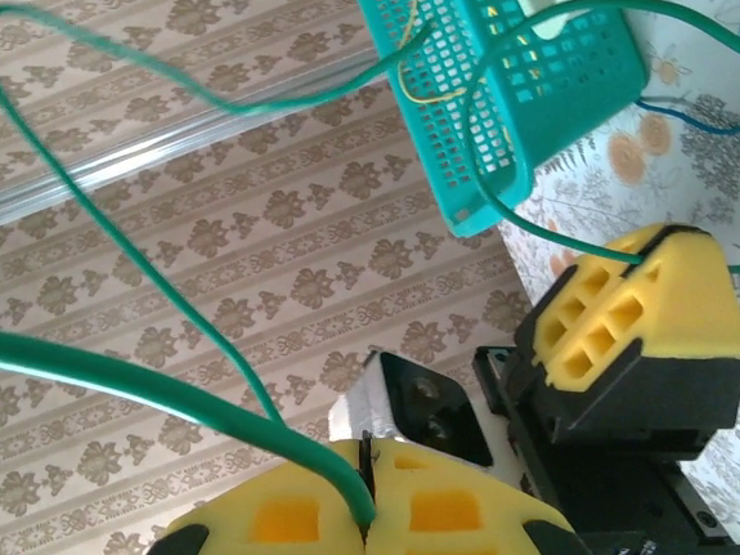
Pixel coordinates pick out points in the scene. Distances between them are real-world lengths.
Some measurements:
The segment joining point [659, 475] and point [494, 162] has a length of 37.7 cm.
In camera coordinates, point [722, 219] has a depth of 29.5 cm.
Between point [659, 475] and point [231, 483], the one that lies farther from the camera is point [231, 483].
Comparing point [287, 332] and point [494, 162], the smaller distance from the camera belongs to point [494, 162].
The direct distance between point [722, 219] and point [287, 332] works out to 61.8 cm.
Point [55, 191] appears at a camera distance of 82.8 cm.
The actual distance between point [183, 75] and point [55, 191] is close to 31.5 cm.
Measured from the camera, point [183, 75] is 72.5 cm away.
